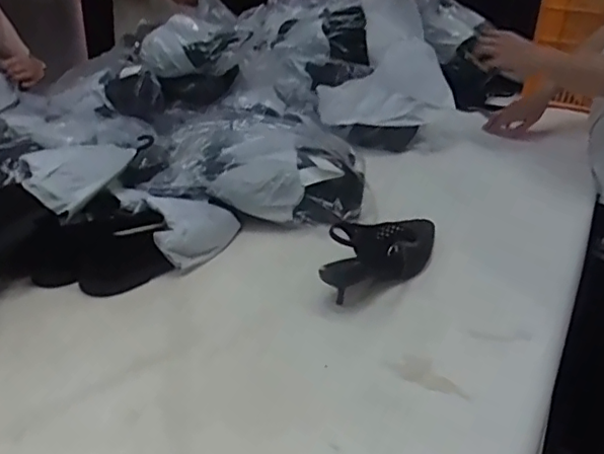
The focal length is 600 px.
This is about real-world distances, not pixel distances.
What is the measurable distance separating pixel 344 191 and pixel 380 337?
311 mm

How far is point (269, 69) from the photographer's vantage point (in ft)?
4.588

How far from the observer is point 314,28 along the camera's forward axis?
63.51 inches

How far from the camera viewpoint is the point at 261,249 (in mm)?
947

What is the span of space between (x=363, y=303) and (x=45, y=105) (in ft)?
2.990

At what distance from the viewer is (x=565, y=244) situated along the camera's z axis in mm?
1319

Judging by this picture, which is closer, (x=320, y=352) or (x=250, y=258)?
(x=320, y=352)

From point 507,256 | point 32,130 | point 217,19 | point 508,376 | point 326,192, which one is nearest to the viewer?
point 508,376

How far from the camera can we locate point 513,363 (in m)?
0.807

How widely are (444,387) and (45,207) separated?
57.6 cm

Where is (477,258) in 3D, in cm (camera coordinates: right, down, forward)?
(43.4, 7.9, 148.4)

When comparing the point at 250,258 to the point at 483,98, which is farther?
the point at 483,98

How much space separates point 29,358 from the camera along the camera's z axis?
2.394ft

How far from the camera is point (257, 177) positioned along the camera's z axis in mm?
1034

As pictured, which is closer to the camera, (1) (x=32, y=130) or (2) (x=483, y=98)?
(1) (x=32, y=130)

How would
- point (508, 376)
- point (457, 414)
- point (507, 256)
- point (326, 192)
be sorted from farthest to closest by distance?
point (507, 256)
point (326, 192)
point (508, 376)
point (457, 414)

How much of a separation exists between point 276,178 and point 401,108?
1.652 ft

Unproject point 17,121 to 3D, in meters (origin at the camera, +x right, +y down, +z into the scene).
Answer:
(-0.569, -0.212, 1.206)

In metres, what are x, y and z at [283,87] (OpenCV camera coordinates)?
(-0.043, -0.317, 1.368)

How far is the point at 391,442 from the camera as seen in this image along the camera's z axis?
0.647m

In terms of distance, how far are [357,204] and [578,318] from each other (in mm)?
776

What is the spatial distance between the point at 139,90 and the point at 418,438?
92.5 cm

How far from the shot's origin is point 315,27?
161.2 cm
